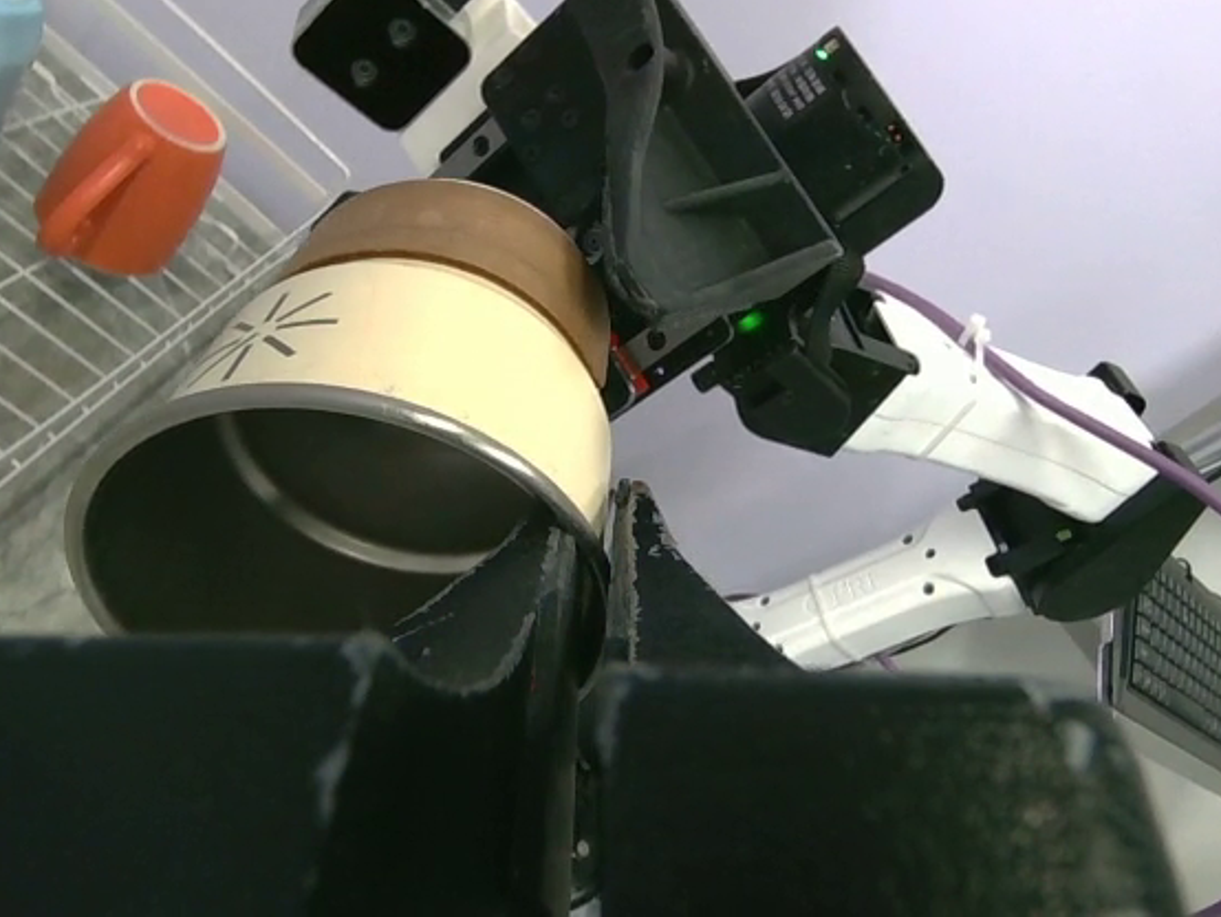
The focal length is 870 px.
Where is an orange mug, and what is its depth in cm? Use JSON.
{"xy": [128, 188], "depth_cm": 50.4}
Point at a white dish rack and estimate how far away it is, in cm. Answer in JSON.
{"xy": [51, 342], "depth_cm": 53.0}
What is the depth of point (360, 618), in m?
0.156
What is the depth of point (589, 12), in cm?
21.3
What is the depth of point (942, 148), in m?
0.693
